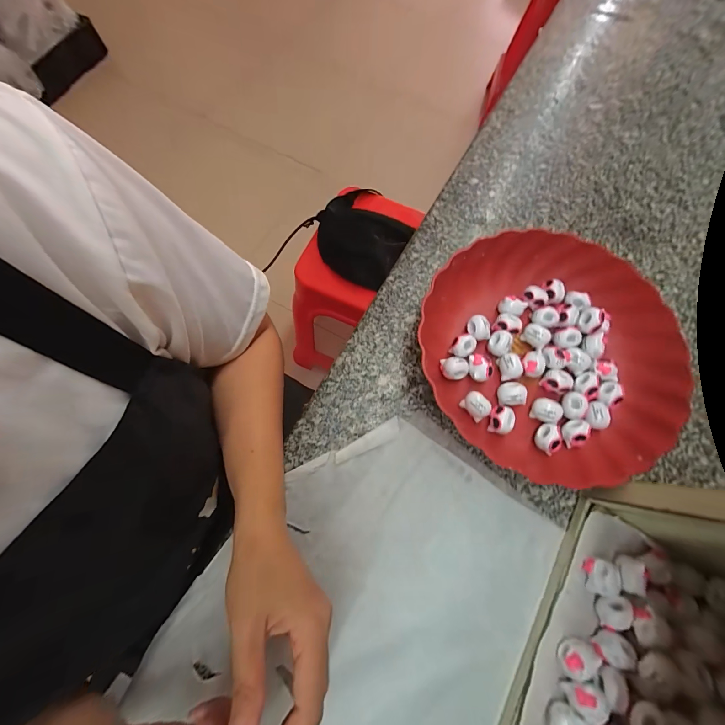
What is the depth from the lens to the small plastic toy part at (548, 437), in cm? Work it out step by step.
Edges: (547, 423), (547, 455)
True span across the line of sight ~ 3.0 cm
Apparent span = 455 - 423 = 32 px
Focal length ~ 310 px
Depth = focal length * true span / apparent span = 310 * 3.0 / 32 = 29.1 cm
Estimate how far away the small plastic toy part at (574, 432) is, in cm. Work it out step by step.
Edges: (560, 431), (591, 431)
True span across the line of sight ~ 2.8 cm
Apparent span = 591 - 560 = 31 px
Depth = focal length * true span / apparent span = 310 * 2.8 / 31 = 28.0 cm
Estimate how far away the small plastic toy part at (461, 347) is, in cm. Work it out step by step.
Edges: (470, 334), (457, 357)
True span across the line of sight ~ 2.6 cm
Apparent span = sqrt((470 - 457)**2 + (357 - 334)**2) = 26 px
Depth = focal length * true span / apparent span = 310 * 2.6 / 26 = 31.0 cm
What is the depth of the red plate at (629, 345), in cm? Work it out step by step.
Edges: (421, 359), (690, 359)
True span across the line of sight ~ 26.4 cm
Apparent span = 690 - 421 = 269 px
Depth = focal length * true span / apparent span = 310 * 26.4 / 269 = 30.4 cm
